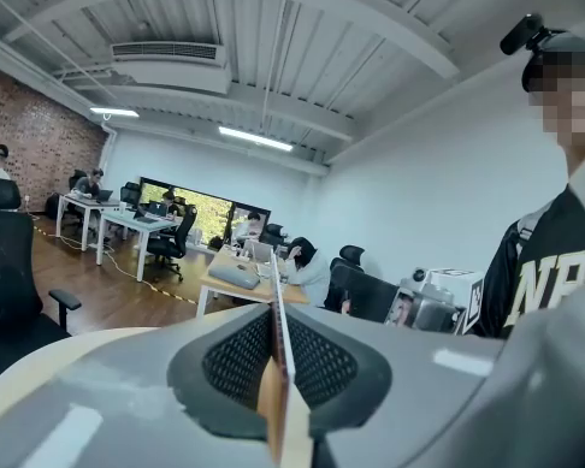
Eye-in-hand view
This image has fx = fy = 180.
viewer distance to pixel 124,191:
295 centimetres
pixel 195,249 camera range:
377 centimetres
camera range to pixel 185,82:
150 centimetres
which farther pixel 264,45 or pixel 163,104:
pixel 163,104
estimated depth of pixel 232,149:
315 centimetres
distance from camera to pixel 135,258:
225 centimetres
